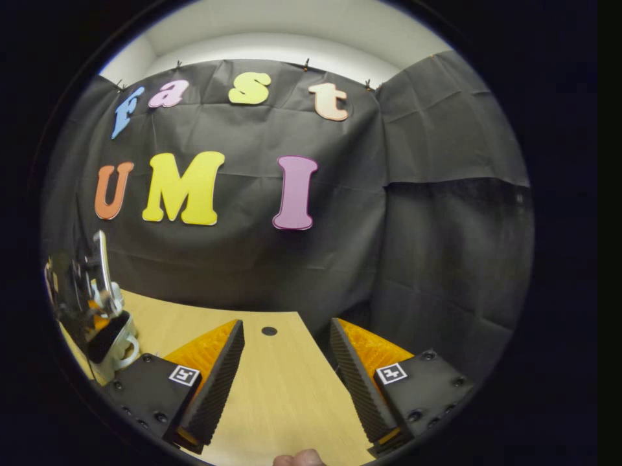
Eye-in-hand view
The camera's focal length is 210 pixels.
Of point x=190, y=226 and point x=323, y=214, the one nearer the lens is point x=190, y=226.
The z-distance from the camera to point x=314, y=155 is 80.1 centimetres.
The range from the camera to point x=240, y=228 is 72.8 centimetres.
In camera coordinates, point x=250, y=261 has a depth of 75.0 centimetres.
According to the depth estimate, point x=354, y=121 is 85.3 centimetres from the camera.
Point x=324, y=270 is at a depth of 84.2 centimetres.
